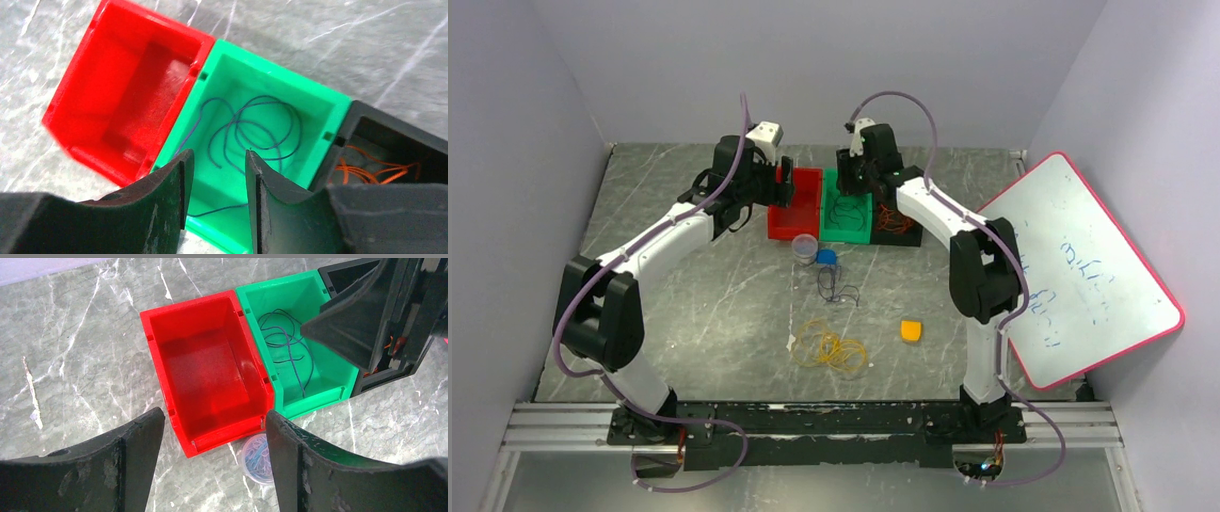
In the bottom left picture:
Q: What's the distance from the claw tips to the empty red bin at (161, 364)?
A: 13 centimeters
